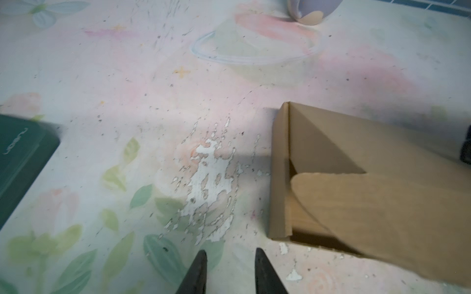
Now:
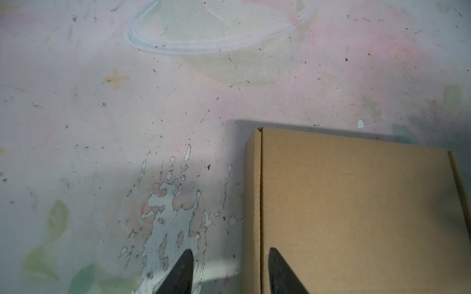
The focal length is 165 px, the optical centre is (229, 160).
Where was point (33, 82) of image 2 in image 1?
[128, 67]
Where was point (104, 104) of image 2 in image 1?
[171, 85]
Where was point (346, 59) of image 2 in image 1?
[347, 79]
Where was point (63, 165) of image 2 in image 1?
[140, 117]
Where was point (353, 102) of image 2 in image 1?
[355, 107]
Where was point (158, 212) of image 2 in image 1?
[203, 157]
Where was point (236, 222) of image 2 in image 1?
[262, 174]
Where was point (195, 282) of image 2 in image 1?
[228, 212]
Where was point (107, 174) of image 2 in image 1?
[169, 127]
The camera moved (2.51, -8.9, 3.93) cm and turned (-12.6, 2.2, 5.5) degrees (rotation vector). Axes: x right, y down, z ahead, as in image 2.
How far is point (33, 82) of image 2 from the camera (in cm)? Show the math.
In image 1: (128, 67)
Lens distortion: small, but non-square pixels can throw off triangulation
Depth ≈ 16.7 cm
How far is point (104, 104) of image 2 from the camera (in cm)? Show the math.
In image 1: (171, 85)
Lens distortion: small, but non-square pixels can throw off triangulation
Depth ≈ 17.1 cm
